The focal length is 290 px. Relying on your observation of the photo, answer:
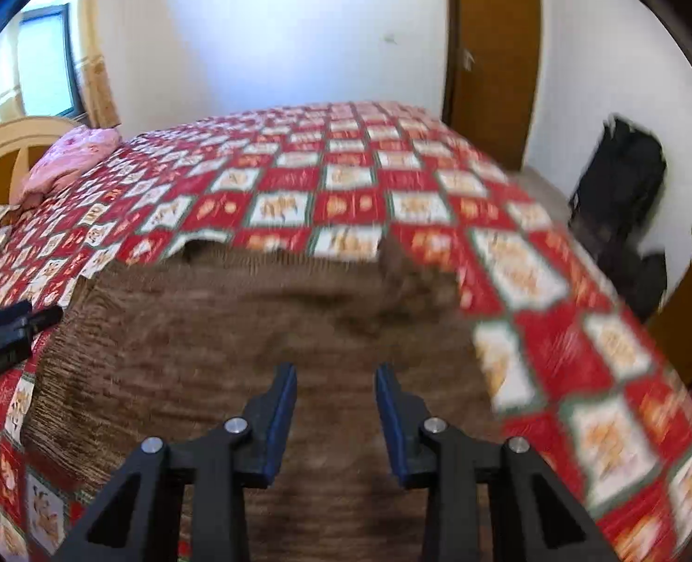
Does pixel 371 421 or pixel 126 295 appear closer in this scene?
pixel 371 421

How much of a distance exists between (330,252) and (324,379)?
15.6 centimetres

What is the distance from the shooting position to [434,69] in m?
1.678

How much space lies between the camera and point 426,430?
71 mm

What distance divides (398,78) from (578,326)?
87.01 inches

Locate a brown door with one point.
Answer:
(495,70)

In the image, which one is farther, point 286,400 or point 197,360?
point 197,360

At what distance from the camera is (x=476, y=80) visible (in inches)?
64.26

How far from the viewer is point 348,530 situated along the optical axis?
11.3 cm

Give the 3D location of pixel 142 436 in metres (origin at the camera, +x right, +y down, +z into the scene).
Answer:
(-0.143, 0.108, 0.141)

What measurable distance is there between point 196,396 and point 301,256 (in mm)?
161

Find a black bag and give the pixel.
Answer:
(621,177)

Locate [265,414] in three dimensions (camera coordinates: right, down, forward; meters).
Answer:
(-0.025, 0.041, 0.079)

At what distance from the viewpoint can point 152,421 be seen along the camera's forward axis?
5.89 inches

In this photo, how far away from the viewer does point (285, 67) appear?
1.595 meters

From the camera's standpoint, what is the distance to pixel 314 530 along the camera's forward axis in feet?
0.371

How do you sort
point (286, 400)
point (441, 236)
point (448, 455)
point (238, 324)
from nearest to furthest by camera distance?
point (448, 455), point (286, 400), point (238, 324), point (441, 236)

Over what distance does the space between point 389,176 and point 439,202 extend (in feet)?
0.357

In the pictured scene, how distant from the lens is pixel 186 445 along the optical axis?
0.062 meters
